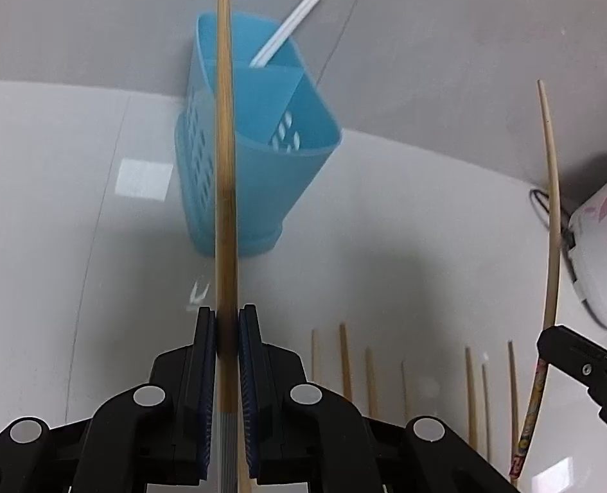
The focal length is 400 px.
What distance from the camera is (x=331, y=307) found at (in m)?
0.326

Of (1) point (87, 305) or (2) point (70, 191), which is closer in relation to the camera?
(1) point (87, 305)

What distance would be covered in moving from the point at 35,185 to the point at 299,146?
0.715ft

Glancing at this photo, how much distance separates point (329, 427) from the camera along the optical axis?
0.232 ft

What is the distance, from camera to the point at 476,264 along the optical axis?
0.428 metres

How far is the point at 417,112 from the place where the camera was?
43.2cm

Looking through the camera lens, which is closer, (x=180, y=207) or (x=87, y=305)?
(x=87, y=305)

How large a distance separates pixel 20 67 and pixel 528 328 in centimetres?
63.1

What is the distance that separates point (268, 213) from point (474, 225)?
0.997 feet

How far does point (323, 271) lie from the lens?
341 millimetres

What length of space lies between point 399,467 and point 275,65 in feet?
0.953

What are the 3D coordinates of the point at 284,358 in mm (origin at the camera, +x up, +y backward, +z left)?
(-28, -97, 4)

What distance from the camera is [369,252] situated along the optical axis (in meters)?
0.372

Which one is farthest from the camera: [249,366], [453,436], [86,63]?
[86,63]

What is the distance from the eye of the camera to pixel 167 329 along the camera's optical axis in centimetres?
26.3

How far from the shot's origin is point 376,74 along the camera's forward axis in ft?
1.248

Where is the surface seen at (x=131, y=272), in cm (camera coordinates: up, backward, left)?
(-2.0, -27.2, 12.5)

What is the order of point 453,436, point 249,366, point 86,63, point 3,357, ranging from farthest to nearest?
point 86,63
point 3,357
point 249,366
point 453,436

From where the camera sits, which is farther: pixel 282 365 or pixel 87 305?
pixel 87 305

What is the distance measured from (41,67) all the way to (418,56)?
0.384 metres

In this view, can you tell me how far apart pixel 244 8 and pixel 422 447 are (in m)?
0.342

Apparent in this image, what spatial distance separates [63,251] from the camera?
256 millimetres

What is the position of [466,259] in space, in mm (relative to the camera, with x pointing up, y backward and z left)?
(-16, -425, -186)
